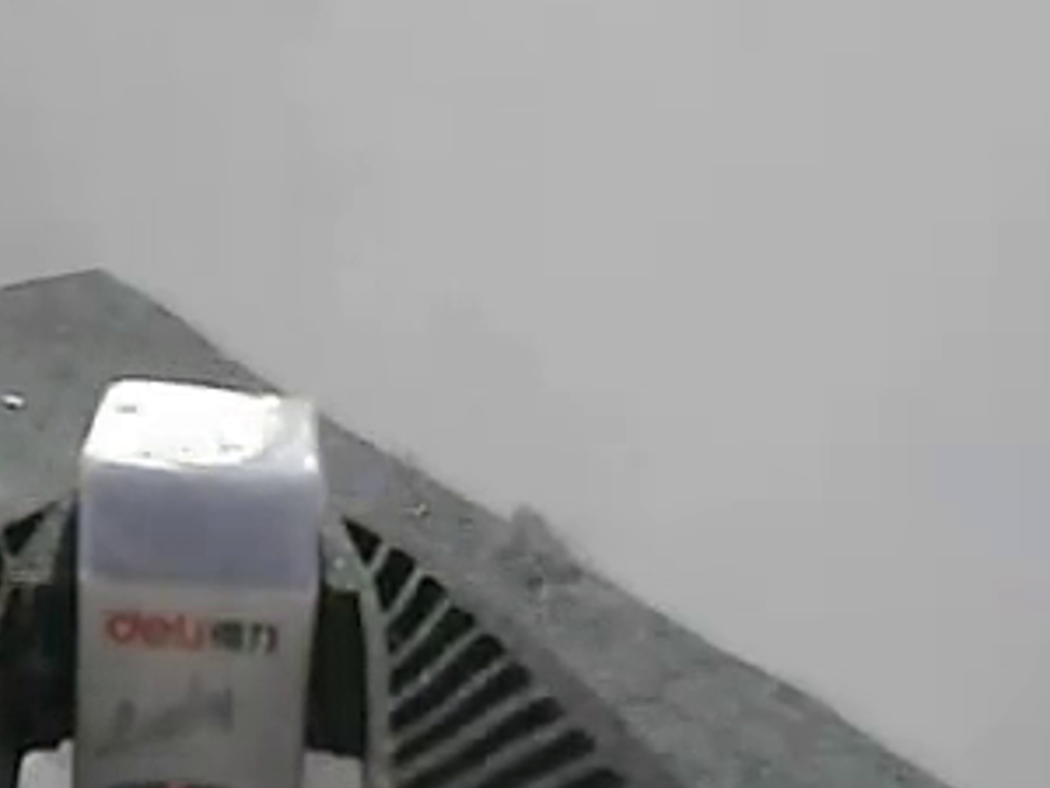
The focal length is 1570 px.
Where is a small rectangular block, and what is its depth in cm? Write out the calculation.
Pixel: (197, 758)
Opposite edges: (76, 718), (311, 725)
Span in the image = √((311 − 76)² + (725 − 718)²) = 235 px
Real span ≈ 1.7 cm
Distance = focal length × real span ÷ span in the image = 1570 × 1.7 ÷ 235 = 11.4 cm
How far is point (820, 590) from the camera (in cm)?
46.9
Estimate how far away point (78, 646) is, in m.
0.117
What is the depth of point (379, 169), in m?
0.583
